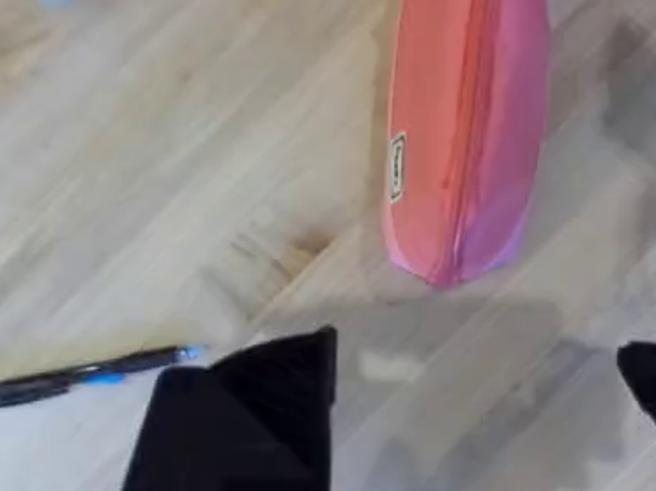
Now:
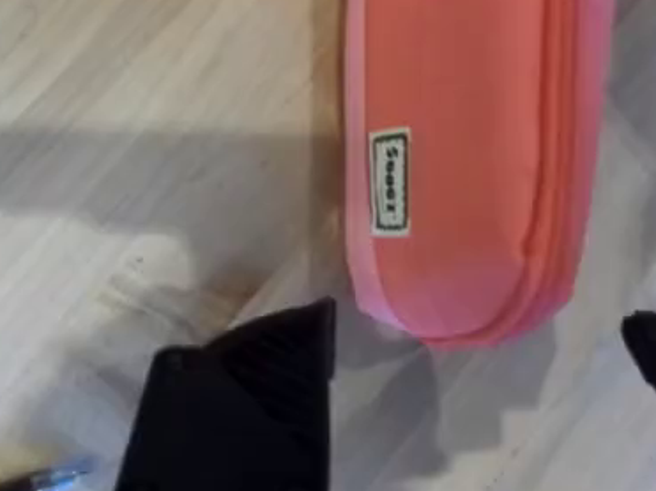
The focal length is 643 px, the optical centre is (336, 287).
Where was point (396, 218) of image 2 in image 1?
[397, 190]
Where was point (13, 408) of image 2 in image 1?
[176, 306]
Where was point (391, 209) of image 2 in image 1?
[396, 184]
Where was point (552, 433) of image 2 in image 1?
[550, 377]
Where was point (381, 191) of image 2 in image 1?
[395, 175]
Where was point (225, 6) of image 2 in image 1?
[319, 76]
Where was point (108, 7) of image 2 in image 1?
[253, 81]
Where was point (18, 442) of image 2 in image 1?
[176, 326]
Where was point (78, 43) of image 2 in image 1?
[235, 101]
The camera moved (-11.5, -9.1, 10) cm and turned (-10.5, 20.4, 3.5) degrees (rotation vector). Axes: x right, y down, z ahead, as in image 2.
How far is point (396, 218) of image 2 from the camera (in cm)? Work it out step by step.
Same point in image 1: (397, 190)
Lens distortion: small
Without the rotation = (397, 190) rotated by (10.5, -20.4, -3.5) degrees = (150, 61)
Shift in x = 150 - 396 = -246 px
Pixels from centre = 150 - 336 = -186 px
Depth = (focal length * move right - pixels from centre * move ahead) / shift = (643 * (-11.5) - (-186) * 10) / (-246) = (-7394.5 - (-1860)) / (-246) = -5534.5 / (-246) = 22.5 cm
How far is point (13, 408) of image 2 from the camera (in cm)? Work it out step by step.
Same point in image 1: (176, 306)
Lens distortion: small
Without the rotation = (176, 306) rotated by (10.5, -20.4, -3.5) degrees = (-110, 199)
Shift in y = 199 - 408 = -209 px
Pixels from centre = 199 - 287 = -88 px
Depth = (focal length * move down - pixels from centre * move ahead) / shift = (643 * (-9.1) - (-88) * 10) / (-209) = (-5851.3 - (-880)) / (-209) = -4971.3 / (-209) = 23.8 cm
